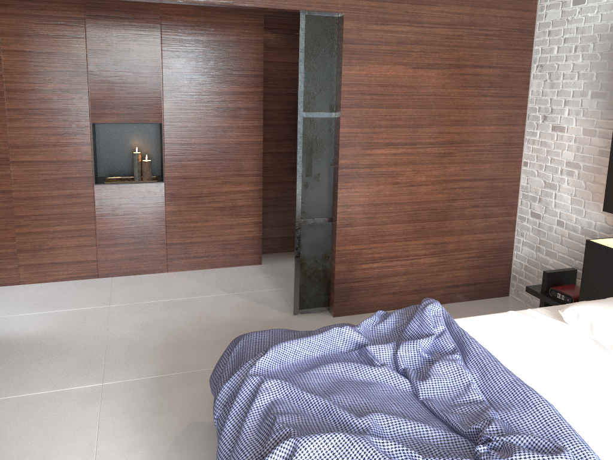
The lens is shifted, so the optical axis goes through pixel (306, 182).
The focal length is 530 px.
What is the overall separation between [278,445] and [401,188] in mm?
2466

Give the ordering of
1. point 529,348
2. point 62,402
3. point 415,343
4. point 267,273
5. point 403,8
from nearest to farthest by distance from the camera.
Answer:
point 415,343 < point 529,348 < point 62,402 < point 403,8 < point 267,273

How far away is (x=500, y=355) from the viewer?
2426mm

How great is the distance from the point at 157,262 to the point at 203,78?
63.9 inches

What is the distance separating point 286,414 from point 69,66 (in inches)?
133

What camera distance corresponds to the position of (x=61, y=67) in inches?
160

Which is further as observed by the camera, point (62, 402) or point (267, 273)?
point (267, 273)

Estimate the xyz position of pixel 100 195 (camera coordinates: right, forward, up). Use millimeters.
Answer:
(-1683, 4328, -104)

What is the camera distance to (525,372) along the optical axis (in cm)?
229

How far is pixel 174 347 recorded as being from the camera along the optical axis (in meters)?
3.32

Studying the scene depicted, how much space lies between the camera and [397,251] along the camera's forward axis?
12.7ft

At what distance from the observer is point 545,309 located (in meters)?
2.94

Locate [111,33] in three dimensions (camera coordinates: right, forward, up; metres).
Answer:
(-1.52, 4.14, 1.16)

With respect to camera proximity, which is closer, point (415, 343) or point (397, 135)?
point (415, 343)

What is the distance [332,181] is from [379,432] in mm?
2182

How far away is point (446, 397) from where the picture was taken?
1954mm

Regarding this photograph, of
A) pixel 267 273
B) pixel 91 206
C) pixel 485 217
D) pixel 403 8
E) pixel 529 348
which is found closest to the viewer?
pixel 529 348

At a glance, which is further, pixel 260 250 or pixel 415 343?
pixel 260 250

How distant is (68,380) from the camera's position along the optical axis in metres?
2.92

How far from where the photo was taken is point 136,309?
3847 millimetres

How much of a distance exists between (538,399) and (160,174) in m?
3.77

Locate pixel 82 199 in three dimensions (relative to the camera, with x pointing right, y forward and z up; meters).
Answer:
(-1.81, 4.29, -0.14)

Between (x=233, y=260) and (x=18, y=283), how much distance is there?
5.71 ft
